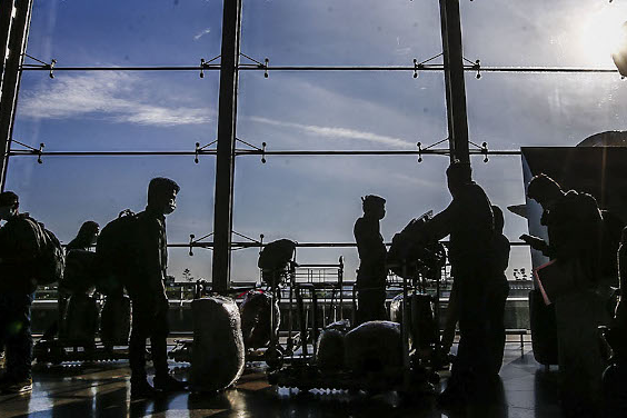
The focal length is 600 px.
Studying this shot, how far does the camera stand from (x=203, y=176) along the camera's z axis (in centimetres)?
732

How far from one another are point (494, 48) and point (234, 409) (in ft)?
19.3

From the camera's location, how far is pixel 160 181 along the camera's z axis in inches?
156

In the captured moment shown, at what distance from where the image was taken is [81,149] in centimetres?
752

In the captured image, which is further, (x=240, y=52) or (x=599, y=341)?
(x=240, y=52)

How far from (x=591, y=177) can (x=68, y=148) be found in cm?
612

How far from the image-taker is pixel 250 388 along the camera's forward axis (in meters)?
4.26

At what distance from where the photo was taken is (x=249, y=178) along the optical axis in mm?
7348

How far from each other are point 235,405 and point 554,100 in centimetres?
594

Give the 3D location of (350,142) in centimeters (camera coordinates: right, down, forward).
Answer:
(47, -84, 750)

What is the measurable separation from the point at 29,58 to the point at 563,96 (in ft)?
22.3

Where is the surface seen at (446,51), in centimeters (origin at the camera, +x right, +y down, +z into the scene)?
(167, -197, 736)

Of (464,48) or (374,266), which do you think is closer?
(374,266)

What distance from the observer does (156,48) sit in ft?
25.0

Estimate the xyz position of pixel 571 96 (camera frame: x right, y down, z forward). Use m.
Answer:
(3.36, -1.47, 7.60)

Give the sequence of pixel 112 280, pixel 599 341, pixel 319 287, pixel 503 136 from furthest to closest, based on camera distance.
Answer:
1. pixel 503 136
2. pixel 319 287
3. pixel 112 280
4. pixel 599 341

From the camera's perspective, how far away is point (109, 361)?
6065 mm

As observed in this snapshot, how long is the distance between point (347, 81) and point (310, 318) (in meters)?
3.09

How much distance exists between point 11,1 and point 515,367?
7.11 meters

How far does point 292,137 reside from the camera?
293 inches

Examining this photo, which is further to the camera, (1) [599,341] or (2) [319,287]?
(2) [319,287]

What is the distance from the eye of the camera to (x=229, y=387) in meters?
4.18

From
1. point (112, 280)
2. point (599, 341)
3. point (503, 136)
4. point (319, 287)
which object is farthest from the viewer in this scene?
point (503, 136)
